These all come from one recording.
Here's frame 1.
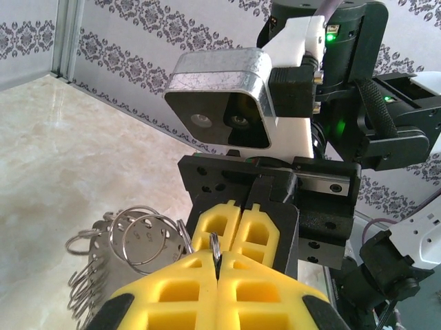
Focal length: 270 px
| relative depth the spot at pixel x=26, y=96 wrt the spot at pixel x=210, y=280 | 45.9 cm |
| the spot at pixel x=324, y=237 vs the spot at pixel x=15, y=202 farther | the spot at pixel x=15, y=202 |
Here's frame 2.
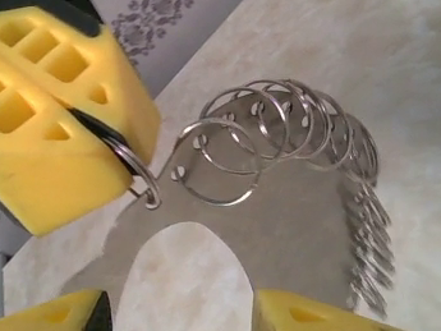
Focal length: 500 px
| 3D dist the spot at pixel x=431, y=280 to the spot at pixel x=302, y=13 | 35.6 cm |
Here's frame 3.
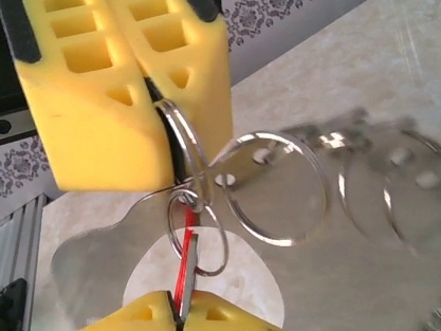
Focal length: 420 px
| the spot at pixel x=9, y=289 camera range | 56.0 cm |
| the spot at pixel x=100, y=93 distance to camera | 8.2 cm |
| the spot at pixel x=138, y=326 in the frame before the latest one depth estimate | 41.4 cm |
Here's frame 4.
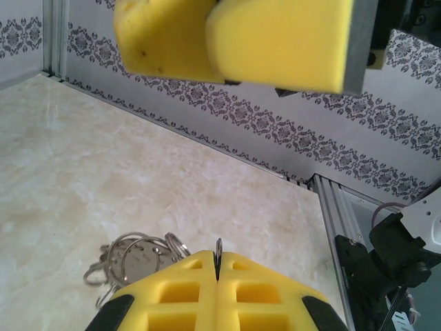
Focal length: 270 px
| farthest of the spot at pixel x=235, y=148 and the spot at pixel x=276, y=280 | the spot at pixel x=235, y=148 |
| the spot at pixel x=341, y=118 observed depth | 63.8 cm |
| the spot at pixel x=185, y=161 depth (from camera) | 56.2 cm |
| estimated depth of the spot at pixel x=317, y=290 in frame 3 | 36.7 cm |
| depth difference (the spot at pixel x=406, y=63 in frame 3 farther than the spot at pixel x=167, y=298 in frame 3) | 45.6 cm |
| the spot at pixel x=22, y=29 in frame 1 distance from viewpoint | 54.0 cm |
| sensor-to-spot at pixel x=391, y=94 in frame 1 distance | 21.1 cm |
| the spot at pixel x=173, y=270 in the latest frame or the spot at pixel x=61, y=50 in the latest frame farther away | the spot at pixel x=61, y=50 in the latest frame |
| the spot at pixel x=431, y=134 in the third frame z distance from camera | 43.9 cm |
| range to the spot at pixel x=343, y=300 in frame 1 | 46.8 cm |
